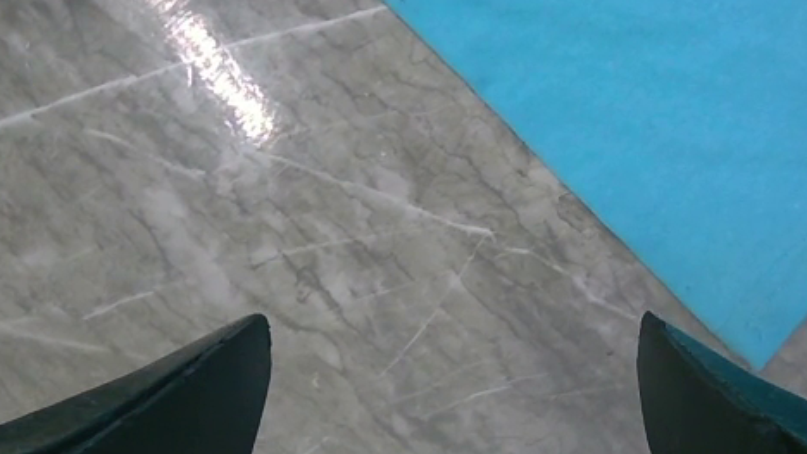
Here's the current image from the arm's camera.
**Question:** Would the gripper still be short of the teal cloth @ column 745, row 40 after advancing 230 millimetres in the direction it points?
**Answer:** No

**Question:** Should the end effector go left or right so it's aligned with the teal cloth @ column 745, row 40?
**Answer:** I'd say right.

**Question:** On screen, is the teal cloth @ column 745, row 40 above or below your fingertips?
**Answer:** In the picture, the teal cloth @ column 745, row 40 is above the fingertips.

